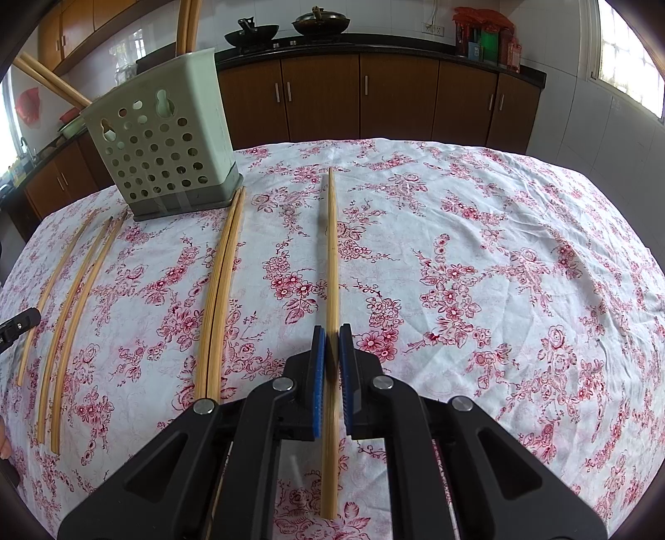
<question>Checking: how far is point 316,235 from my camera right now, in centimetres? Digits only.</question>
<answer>18.8</answer>
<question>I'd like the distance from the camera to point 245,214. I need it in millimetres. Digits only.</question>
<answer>210</answer>
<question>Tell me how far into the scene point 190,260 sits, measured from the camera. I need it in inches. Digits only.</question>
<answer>6.9</answer>
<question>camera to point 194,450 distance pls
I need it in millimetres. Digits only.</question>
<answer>45</answer>
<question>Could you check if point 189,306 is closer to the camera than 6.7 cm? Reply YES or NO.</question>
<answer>NO</answer>
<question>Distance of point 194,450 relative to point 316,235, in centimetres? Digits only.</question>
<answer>16.1</answer>
